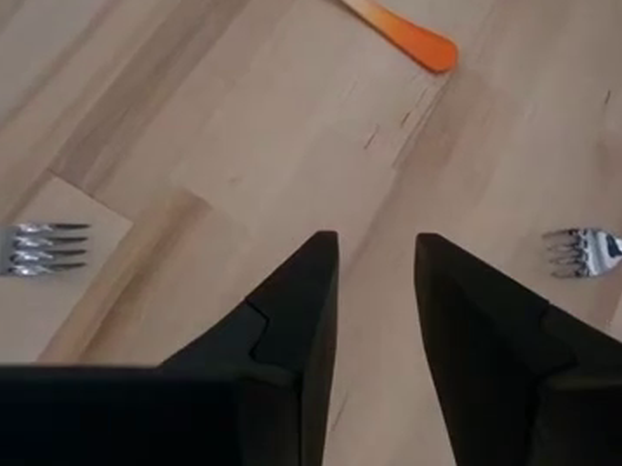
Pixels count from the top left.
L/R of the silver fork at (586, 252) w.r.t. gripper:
right
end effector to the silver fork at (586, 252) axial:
0.168 meters
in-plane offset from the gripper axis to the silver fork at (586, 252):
right: 0.124 meters, down: 0.090 meters
